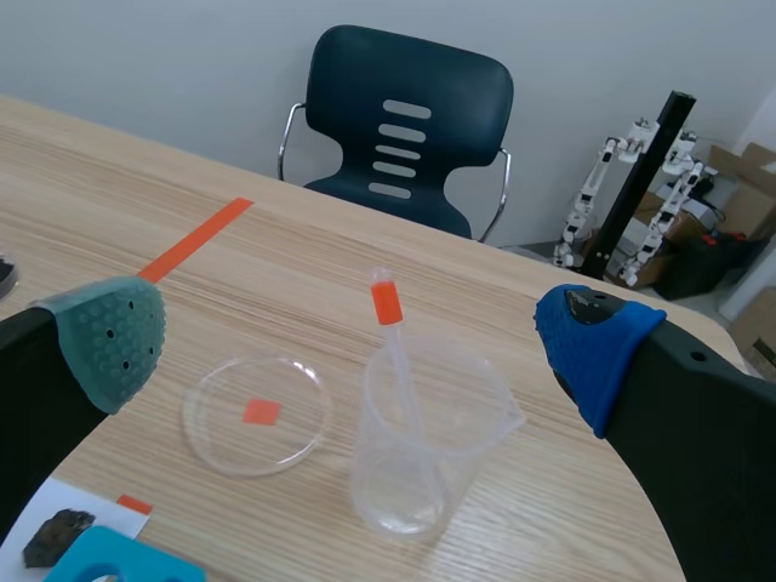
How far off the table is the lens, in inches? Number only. 10.8
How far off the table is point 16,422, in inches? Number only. 7.8
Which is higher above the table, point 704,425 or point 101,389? point 704,425
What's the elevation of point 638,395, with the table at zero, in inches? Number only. 8.5
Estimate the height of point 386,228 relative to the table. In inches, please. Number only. 0.0
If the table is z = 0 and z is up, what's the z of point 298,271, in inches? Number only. 0.0
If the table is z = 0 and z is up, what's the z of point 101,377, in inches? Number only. 7.6
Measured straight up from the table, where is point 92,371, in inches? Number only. 7.7
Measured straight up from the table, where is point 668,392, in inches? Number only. 8.8
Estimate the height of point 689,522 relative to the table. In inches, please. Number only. 8.2
